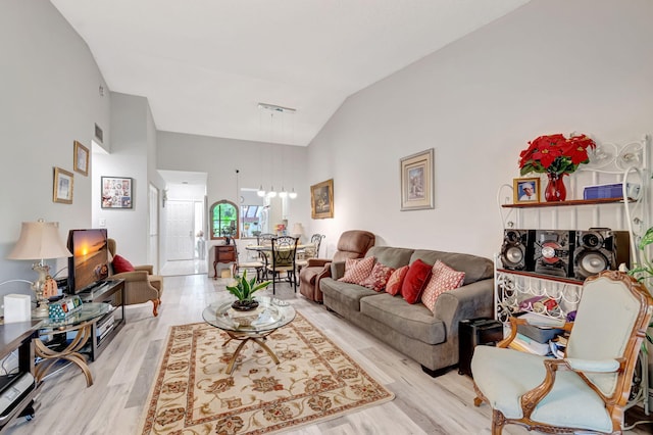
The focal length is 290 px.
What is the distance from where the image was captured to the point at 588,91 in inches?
87.0

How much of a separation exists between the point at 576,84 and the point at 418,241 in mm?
2201

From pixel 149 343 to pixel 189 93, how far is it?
159 inches

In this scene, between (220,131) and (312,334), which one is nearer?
(312,334)

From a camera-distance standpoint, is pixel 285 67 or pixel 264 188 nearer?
pixel 285 67

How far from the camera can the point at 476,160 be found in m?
3.05

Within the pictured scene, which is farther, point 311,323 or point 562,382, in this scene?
point 311,323

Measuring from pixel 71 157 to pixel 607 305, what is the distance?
5013 millimetres

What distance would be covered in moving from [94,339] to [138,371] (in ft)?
1.85

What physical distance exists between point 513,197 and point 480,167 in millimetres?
585

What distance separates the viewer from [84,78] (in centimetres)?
375

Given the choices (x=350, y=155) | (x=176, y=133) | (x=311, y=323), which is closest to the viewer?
(x=311, y=323)

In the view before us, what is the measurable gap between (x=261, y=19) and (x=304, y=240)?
5.36 meters

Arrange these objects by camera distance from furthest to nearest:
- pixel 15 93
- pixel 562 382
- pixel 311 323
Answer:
1. pixel 311 323
2. pixel 15 93
3. pixel 562 382

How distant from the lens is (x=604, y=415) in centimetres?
136

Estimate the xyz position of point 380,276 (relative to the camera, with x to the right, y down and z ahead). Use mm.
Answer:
(668, 732, 3660)

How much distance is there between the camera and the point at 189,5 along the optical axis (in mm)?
2855

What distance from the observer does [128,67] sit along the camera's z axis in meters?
4.29

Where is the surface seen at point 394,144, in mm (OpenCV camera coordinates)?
(990, -1065, 4281)

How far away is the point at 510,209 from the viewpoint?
277 centimetres

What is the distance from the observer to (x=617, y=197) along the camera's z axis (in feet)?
6.23

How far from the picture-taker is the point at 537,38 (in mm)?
2498

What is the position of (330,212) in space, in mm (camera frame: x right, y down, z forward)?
(77, -98, 6293)
